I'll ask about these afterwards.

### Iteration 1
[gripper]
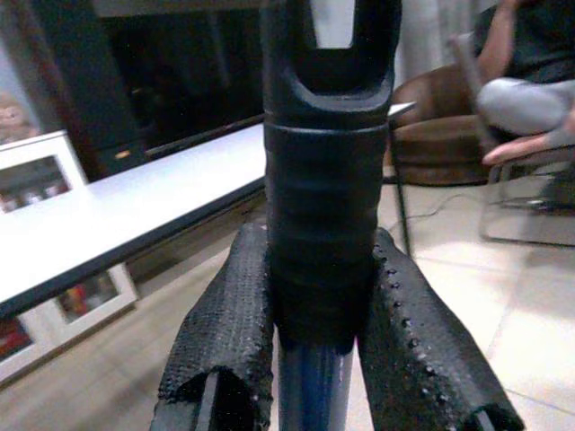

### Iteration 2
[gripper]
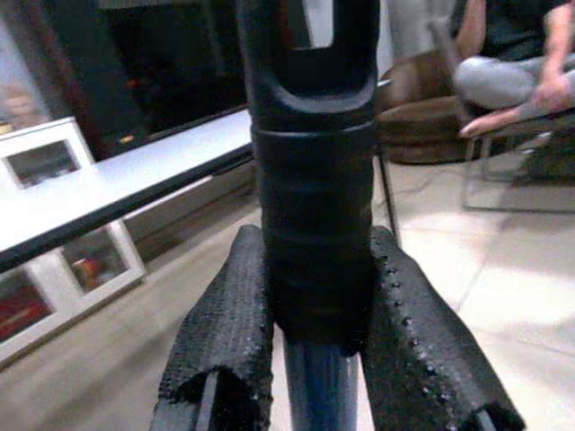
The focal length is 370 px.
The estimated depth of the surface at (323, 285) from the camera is 72 mm.
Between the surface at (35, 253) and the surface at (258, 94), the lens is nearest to the surface at (258, 94).
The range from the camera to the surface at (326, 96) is 63 mm.
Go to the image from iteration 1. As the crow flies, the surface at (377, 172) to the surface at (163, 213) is 532 mm.
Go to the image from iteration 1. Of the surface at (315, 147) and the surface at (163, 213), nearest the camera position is the surface at (315, 147).
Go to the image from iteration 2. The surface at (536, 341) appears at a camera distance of 915 mm.
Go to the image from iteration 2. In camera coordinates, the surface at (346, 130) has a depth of 61 mm.
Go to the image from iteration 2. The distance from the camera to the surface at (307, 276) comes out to 72 mm.
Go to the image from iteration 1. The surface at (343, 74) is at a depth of 63 mm.
